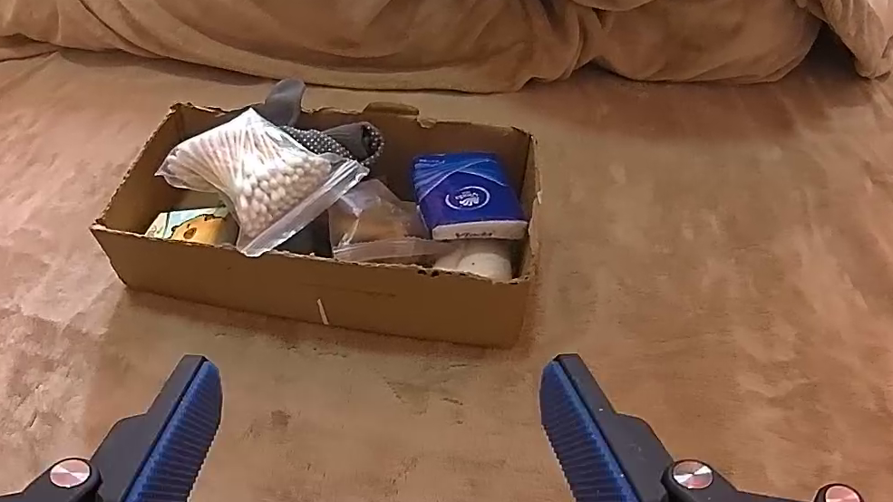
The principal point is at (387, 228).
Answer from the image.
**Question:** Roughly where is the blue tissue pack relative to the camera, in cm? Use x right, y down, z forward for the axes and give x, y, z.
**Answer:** 4.7, -1.4, 31.6

